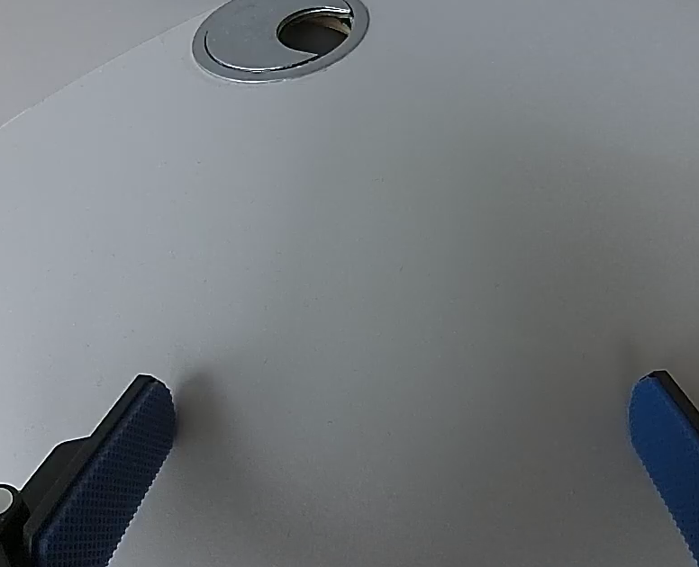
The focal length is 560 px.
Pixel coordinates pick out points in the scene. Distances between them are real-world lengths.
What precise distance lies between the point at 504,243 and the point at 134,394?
0.289 ft

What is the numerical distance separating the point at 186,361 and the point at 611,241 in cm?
10.4

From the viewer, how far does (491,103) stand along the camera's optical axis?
6.00 inches

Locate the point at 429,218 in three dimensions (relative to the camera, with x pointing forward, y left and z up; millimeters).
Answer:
(132, -19, 16)

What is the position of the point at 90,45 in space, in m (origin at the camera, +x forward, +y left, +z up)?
(0.169, 0.094, 0.082)

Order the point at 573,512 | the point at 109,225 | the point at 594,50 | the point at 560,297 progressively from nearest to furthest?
the point at 573,512 → the point at 560,297 → the point at 109,225 → the point at 594,50

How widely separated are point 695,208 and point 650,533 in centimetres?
8.7

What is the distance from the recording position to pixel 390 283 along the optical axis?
124 mm

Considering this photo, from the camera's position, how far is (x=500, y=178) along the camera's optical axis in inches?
5.41

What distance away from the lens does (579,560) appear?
9.0 cm

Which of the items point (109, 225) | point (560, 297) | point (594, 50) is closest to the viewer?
point (560, 297)

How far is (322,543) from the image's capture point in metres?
0.096

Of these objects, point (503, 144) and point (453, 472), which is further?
point (503, 144)

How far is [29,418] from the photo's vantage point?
112 mm

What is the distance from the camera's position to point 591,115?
14.8 cm

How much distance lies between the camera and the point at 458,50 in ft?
0.545

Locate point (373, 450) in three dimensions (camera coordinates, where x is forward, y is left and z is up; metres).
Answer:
(0.105, -0.004, -0.033)

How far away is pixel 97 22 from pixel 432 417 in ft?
0.546

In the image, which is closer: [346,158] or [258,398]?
[258,398]

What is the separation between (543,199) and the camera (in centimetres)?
13.3

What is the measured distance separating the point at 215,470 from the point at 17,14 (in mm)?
152

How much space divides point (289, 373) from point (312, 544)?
0.036m
